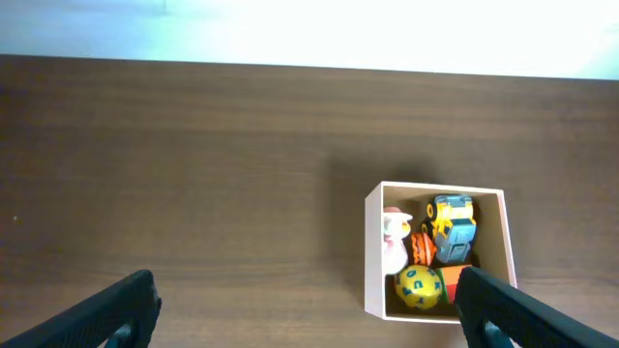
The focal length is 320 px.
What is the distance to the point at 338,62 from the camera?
638mm

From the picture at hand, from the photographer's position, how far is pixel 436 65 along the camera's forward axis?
643 millimetres

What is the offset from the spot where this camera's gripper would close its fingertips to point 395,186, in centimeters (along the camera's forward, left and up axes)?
(37.3, -12.6, 1.7)

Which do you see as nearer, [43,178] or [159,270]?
[159,270]

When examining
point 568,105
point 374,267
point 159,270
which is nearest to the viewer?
point 374,267

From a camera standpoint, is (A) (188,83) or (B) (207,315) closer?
(B) (207,315)

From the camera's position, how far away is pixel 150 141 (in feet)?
1.875

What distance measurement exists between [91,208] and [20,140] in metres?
0.194

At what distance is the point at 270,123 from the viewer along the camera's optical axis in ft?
1.958

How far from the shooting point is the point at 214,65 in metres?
0.633

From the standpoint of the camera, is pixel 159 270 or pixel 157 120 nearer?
pixel 159 270

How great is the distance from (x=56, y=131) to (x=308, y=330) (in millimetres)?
567

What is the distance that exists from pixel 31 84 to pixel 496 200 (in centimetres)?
85.3

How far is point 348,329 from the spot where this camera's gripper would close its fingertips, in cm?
44.9

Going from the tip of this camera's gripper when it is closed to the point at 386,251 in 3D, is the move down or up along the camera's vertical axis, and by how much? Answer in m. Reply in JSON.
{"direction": "down", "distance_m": 0.085}

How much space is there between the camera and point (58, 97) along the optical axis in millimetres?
591

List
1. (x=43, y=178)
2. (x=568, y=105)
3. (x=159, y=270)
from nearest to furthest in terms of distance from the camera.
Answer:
(x=159, y=270), (x=43, y=178), (x=568, y=105)

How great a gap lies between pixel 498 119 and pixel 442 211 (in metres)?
0.284

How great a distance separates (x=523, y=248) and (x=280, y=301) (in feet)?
1.406

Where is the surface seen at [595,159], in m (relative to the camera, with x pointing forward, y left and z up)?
(0.610, -0.558, 0.031)

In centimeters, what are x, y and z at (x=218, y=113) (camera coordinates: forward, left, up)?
(59.8, 17.7, 11.7)

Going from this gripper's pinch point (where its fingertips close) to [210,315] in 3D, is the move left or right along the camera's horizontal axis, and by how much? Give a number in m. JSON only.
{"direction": "left", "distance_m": 0.155}

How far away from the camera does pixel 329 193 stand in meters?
0.559

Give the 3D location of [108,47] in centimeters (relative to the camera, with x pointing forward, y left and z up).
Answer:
(60.0, 39.1, 24.5)

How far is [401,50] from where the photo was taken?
60.5 cm

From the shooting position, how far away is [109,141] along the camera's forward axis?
1.861ft

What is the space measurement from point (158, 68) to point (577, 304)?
2.861ft
